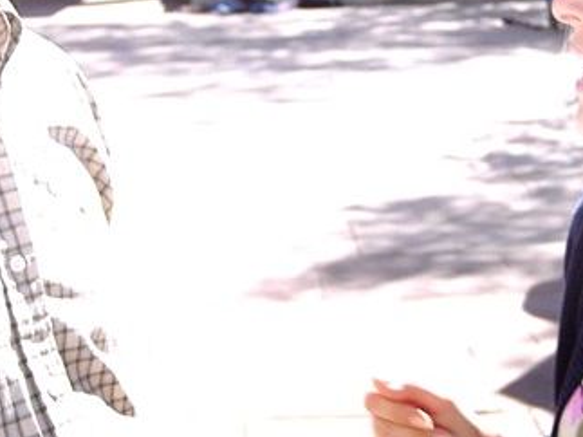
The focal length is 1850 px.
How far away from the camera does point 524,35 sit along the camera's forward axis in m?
19.7

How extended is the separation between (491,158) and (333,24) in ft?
34.1

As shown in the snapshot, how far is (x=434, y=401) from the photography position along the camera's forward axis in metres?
2.26

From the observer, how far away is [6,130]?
90.6 inches

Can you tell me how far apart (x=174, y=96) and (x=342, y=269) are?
6.33m

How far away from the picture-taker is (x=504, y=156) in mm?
11115

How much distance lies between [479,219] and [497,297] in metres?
1.68

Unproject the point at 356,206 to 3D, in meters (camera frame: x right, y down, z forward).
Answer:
(0.33, -0.06, 9.50)

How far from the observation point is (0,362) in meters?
2.07

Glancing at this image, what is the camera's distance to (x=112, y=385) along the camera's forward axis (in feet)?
7.52

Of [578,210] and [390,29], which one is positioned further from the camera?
[390,29]

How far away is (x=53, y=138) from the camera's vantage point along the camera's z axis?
2.46m

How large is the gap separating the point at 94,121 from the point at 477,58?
14802 mm

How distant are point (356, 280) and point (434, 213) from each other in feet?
5.25

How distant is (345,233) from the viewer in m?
8.81

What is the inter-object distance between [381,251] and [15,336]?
6329mm

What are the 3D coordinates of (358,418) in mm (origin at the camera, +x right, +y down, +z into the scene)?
(213, 634, 5910)

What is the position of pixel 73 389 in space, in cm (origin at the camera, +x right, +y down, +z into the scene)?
(-26, 21, 225)

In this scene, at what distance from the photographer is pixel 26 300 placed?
2140mm
